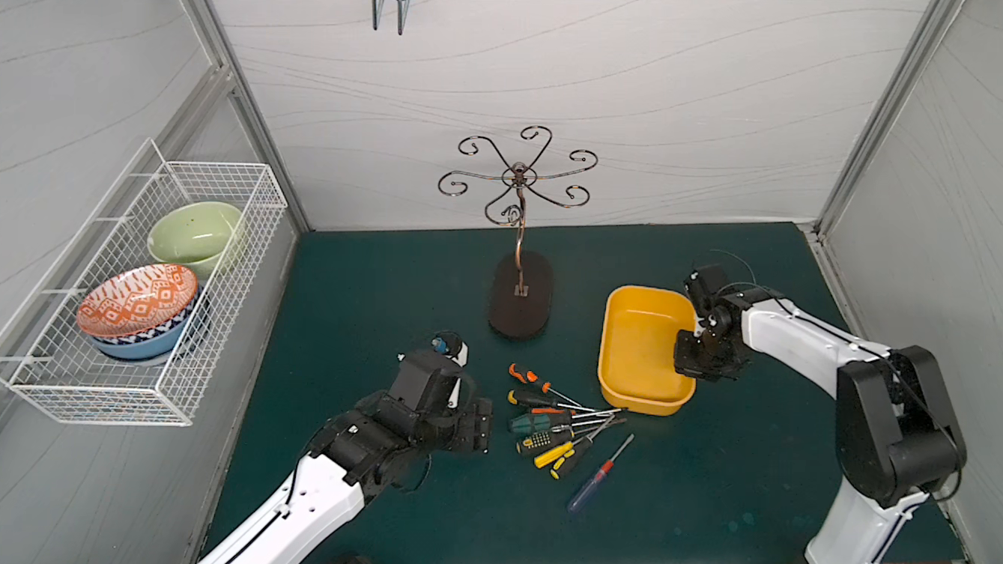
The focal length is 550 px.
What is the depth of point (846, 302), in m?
1.153
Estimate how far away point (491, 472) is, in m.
0.876
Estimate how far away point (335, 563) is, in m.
0.661
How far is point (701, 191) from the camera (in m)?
1.207
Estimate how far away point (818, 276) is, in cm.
116.9
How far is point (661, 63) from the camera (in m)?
0.971
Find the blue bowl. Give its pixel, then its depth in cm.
(159, 341), 58.3 cm
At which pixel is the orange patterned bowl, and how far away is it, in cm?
(154, 294), 65.7 cm
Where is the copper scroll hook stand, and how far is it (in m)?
(507, 207), 0.798 m
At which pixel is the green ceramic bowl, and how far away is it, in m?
(196, 234), 0.750 m
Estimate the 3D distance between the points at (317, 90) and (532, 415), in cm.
69.7
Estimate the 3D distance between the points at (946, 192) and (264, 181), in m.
1.063
